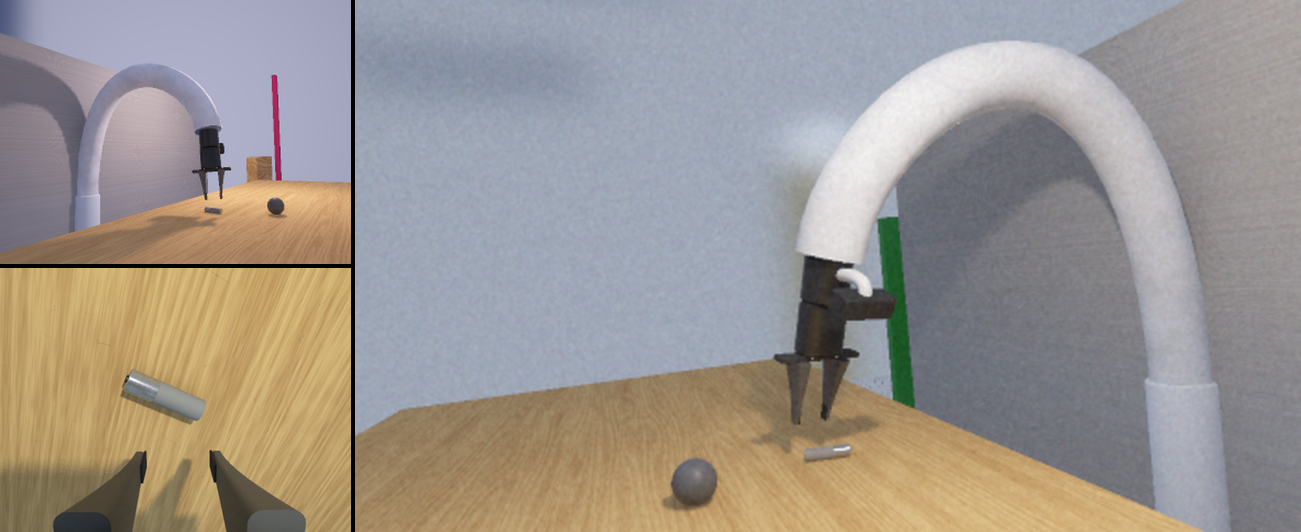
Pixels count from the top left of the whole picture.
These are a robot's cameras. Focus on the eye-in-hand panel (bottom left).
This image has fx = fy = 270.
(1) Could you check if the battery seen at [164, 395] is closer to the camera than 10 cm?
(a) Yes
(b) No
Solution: (b) No
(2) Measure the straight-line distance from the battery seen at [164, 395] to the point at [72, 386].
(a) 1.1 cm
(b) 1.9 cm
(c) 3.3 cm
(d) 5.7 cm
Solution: (d) 5.7 cm
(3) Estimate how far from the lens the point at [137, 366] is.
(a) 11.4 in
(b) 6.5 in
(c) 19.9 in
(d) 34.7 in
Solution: (b) 6.5 in
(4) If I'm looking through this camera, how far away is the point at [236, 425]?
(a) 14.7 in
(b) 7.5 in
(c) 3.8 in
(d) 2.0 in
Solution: (b) 7.5 in
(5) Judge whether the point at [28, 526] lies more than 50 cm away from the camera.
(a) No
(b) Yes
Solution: (a) No
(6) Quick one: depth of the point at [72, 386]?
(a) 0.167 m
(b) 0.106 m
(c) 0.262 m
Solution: (a) 0.167 m
